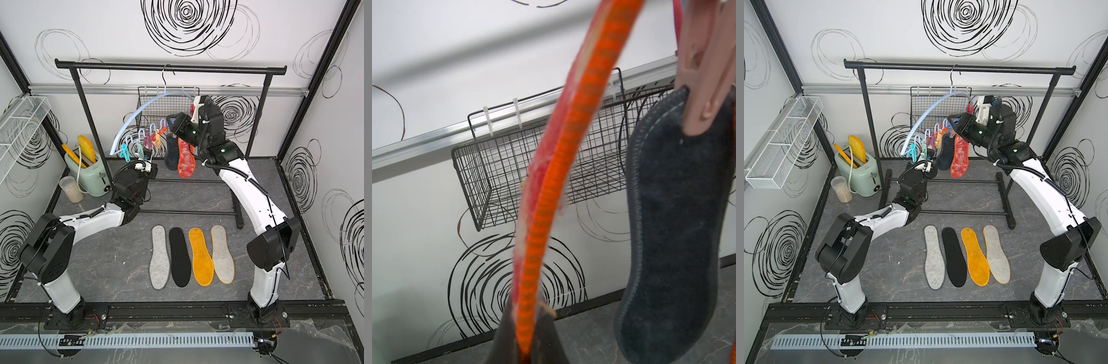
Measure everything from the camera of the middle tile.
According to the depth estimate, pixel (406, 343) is 0.426 m from the camera.
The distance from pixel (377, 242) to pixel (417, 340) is 0.242 m.
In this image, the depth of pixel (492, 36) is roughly 0.320 m.
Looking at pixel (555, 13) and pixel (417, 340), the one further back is pixel (417, 340).
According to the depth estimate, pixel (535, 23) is 0.329 m from the camera.
